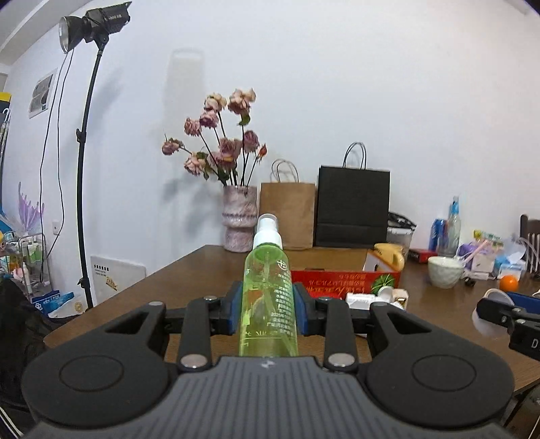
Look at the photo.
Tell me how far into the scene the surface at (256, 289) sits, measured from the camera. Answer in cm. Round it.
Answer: It's about 14 centimetres away.
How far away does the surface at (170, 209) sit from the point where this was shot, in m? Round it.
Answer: Its depth is about 1.06 metres.
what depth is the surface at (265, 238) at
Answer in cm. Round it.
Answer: Estimated at 18 centimetres.
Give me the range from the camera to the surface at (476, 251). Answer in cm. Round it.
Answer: I'd estimate 53 centimetres.
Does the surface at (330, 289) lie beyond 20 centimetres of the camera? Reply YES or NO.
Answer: YES
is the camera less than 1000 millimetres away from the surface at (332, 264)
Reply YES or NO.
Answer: YES
